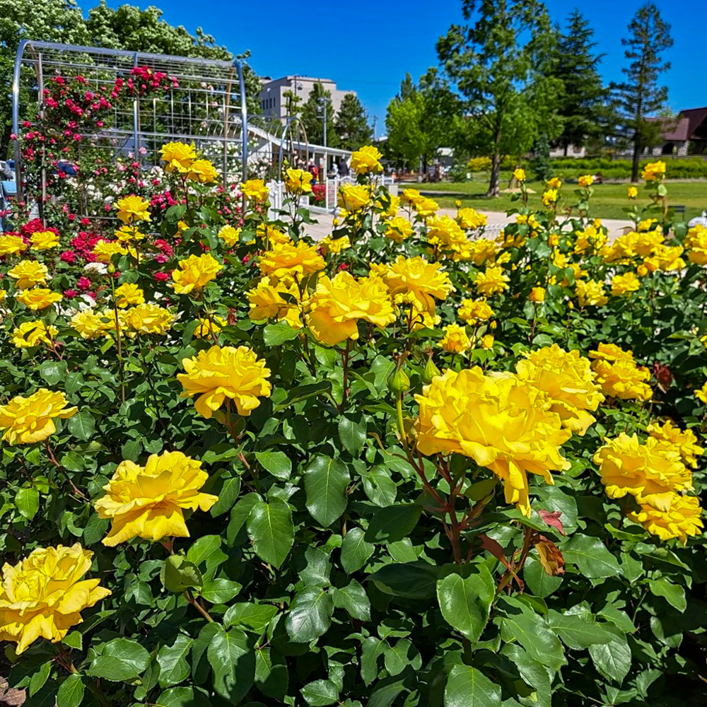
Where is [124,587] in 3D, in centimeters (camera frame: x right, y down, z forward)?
(-59, 61, 143)

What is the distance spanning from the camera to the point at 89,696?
1113mm

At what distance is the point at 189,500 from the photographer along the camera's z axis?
0.94m

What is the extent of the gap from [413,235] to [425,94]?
88.2ft

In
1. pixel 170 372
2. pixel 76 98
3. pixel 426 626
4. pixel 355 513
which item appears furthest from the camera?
pixel 76 98

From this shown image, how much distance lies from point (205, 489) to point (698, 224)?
3285mm

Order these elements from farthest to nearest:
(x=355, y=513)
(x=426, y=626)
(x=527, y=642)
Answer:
(x=355, y=513) > (x=426, y=626) > (x=527, y=642)

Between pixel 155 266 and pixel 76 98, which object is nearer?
pixel 155 266

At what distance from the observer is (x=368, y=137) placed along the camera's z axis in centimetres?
5578

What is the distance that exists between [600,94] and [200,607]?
5432cm

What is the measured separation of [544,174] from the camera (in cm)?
3250

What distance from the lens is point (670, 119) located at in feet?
140

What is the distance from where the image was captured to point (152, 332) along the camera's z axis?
214cm

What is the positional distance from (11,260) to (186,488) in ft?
8.55

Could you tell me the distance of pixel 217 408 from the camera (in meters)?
1.10

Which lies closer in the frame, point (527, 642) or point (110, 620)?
point (527, 642)

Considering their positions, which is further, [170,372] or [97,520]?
[170,372]

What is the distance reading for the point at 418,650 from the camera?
1168 millimetres

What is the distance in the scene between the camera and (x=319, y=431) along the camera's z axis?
47.8 inches

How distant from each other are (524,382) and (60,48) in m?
8.89

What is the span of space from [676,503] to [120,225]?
23.3ft

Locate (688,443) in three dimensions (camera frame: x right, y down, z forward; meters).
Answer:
(0.98, 0.26, 1.61)

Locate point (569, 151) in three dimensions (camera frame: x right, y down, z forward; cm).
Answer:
(2446, -2286, 6228)
